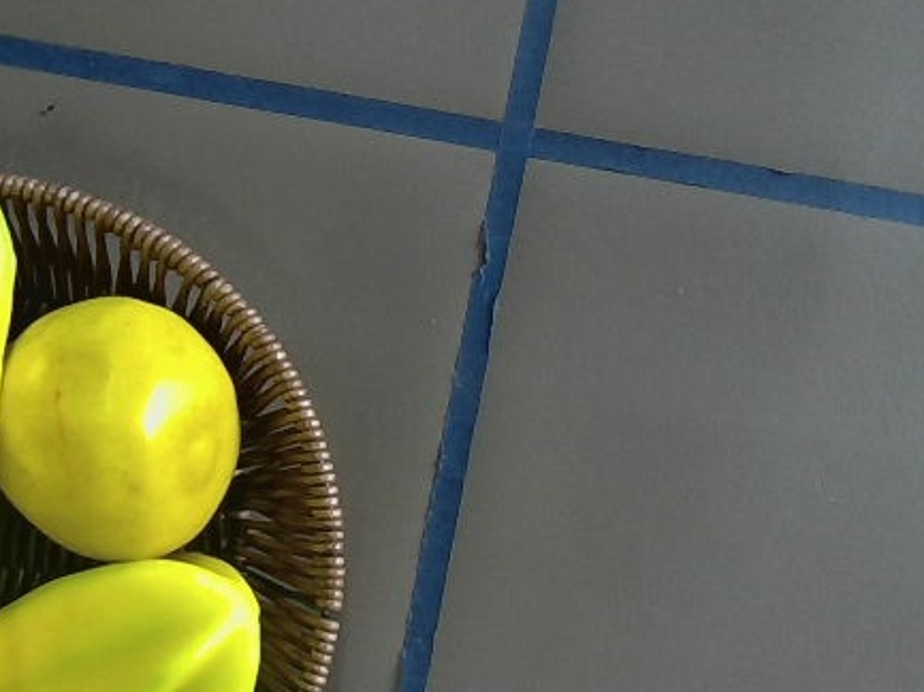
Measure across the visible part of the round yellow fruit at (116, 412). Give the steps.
Physical size ≈ 7.1 cm
Edge pixels: (116, 297), (116, 560)
Size in the image = 560 − 297 = 263 px
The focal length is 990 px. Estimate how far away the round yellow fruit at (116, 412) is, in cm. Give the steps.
Depth = focal length × physical size ÷ size in the image = 990 × 7.1 ÷ 263 = 26.7 cm
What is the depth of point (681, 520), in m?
0.331
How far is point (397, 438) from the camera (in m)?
0.334
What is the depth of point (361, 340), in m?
0.334
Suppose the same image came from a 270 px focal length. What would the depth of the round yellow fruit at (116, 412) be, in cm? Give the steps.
Depth = focal length × physical size ÷ size in the image = 270 × 7.1 ÷ 263 = 7.3 cm
